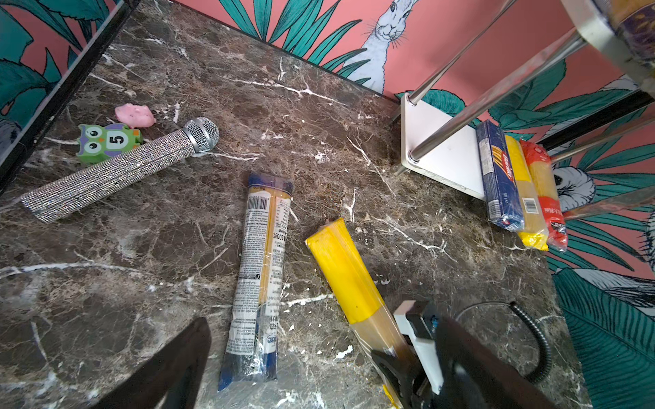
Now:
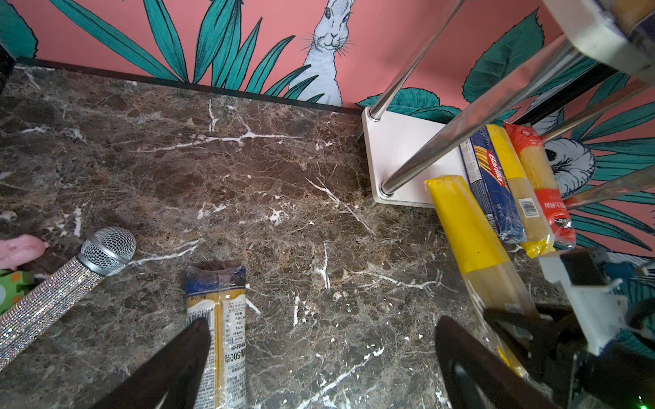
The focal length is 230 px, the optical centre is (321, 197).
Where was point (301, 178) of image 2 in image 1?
[343, 135]
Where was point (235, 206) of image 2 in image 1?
[290, 139]
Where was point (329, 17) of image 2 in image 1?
[392, 11]
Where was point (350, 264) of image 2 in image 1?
[372, 211]
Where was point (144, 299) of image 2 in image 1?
[216, 181]
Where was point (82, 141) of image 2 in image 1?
[186, 58]
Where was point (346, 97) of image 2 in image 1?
[387, 86]
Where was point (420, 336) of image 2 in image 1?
[420, 283]
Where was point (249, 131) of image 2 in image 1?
[307, 88]
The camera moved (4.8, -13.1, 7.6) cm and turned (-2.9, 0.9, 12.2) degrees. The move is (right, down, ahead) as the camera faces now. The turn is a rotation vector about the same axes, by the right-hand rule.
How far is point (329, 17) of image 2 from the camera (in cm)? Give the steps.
Match in image 1: (392, 11)
Lens distortion: small, but non-square pixels can throw off triangulation
Depth ≈ 40.2 cm
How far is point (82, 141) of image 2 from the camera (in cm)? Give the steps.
Match in image 1: (186, 58)
Lens distortion: small, but non-square pixels can throw off triangulation
Depth ≈ 34.9 cm
